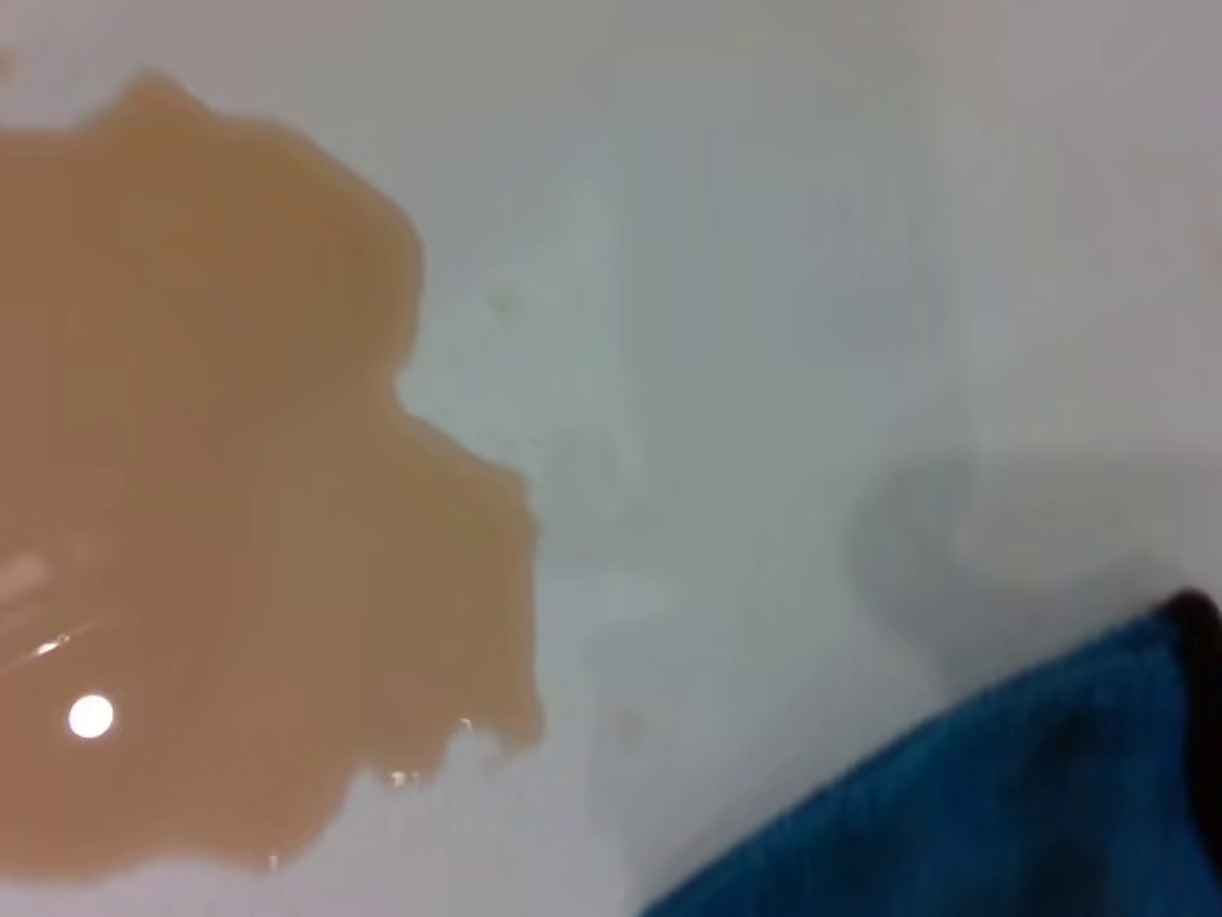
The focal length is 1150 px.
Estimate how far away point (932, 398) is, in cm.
19.7
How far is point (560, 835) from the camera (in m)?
0.181
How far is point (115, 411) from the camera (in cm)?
18.1
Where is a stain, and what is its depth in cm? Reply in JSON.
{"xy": [212, 497], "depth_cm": 18.1}
